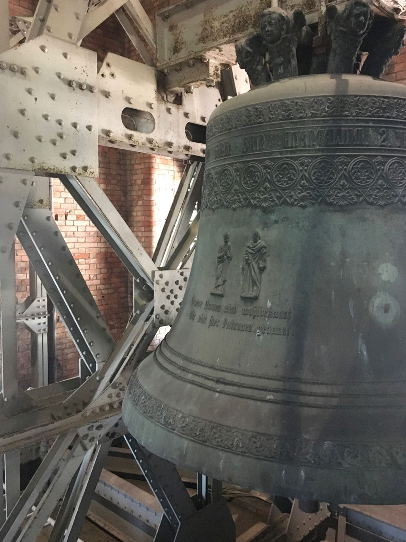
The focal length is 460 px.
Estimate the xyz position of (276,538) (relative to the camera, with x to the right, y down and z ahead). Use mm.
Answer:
(543, 1978, 3393)

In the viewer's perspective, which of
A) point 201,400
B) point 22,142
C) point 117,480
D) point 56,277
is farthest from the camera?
point 117,480

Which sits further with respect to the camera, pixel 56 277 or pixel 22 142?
pixel 56 277

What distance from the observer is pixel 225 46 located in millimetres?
2227

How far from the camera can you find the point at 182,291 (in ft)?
9.63

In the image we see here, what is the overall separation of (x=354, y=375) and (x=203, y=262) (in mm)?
591

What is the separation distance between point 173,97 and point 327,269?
200 cm

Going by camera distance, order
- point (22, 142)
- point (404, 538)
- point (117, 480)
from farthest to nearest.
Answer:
point (117, 480) → point (404, 538) → point (22, 142)

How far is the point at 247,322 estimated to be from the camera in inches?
49.0

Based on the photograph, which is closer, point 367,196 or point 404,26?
point 367,196

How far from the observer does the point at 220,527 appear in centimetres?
337

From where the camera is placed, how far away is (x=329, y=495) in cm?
98

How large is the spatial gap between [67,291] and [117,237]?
1.37ft

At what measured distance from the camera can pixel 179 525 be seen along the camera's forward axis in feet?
10.2

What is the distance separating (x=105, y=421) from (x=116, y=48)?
6.18 meters

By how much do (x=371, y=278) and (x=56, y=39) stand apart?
1.89 m

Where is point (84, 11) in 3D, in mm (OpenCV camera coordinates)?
(-600, -1316, 2305)

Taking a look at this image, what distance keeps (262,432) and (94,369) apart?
72.7 inches

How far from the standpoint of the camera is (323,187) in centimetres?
122

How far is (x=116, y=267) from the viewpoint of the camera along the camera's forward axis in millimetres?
7139

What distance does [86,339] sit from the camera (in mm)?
2610

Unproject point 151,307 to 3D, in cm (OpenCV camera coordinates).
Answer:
(-32, 23, 281)
